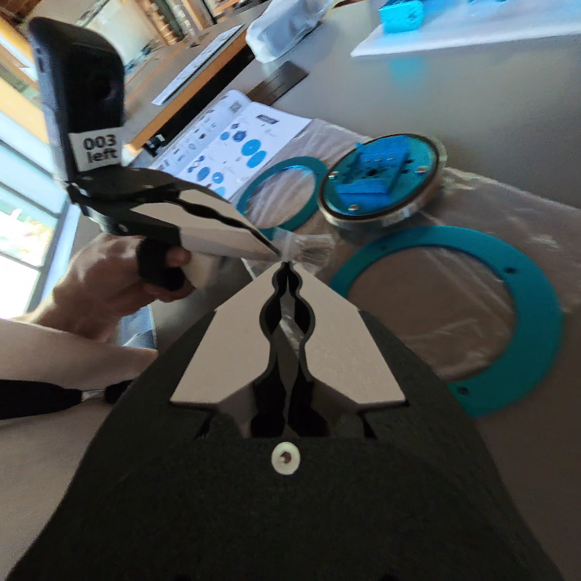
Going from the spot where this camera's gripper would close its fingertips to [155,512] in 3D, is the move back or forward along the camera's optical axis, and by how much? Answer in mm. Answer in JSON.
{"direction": "back", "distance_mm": 110}

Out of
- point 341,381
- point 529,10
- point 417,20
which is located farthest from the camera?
point 417,20

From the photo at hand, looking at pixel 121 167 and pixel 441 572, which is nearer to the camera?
pixel 441 572

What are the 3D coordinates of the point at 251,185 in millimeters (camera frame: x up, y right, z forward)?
(134, -49, 310)

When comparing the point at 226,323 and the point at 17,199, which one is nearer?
the point at 226,323

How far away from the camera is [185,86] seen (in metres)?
0.864

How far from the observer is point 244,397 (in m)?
0.067

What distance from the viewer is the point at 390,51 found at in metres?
0.304

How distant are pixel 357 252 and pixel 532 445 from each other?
0.136 meters

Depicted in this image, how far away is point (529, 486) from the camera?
0.096m

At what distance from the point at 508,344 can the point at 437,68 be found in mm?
286

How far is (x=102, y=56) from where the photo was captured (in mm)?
149

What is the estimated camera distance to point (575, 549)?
8.5 cm

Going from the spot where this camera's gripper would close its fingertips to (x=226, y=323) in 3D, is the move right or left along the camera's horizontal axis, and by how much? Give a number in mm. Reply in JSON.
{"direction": "left", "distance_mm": 23}

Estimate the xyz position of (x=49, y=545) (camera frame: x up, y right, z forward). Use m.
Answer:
(-0.044, -0.042, 0.042)

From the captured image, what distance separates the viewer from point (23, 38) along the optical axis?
398.2cm

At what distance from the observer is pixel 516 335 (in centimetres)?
11.8

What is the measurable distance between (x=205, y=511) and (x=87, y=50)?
22.9 cm

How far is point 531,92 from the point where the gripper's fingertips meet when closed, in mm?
225

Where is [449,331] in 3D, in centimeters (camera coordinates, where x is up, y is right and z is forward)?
(-2.2, 8.7, 13.4)

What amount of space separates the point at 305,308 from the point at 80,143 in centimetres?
20.3

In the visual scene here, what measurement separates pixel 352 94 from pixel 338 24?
0.901 feet

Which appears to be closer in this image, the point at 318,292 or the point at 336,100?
the point at 318,292

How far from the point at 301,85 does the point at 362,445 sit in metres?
0.498

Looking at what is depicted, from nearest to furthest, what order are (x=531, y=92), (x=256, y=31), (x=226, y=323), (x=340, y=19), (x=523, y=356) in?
(x=226, y=323) < (x=523, y=356) < (x=531, y=92) < (x=340, y=19) < (x=256, y=31)

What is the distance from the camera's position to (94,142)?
0.179 m

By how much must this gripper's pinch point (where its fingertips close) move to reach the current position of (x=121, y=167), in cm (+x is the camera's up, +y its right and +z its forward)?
(8.9, -14.3, 5.5)
